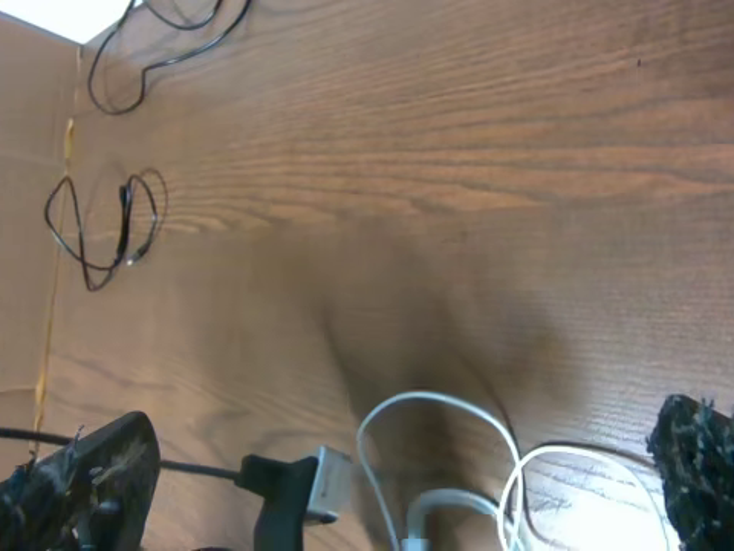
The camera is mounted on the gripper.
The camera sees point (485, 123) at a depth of 33.9 centimetres.
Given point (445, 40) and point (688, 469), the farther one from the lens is point (445, 40).
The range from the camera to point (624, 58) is 28.0 centimetres.
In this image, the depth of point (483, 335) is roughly 32.7 centimetres.
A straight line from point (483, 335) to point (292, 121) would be 28.3 centimetres long.
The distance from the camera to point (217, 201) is 55.3 centimetres.
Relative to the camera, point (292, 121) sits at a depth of 47.9 centimetres.
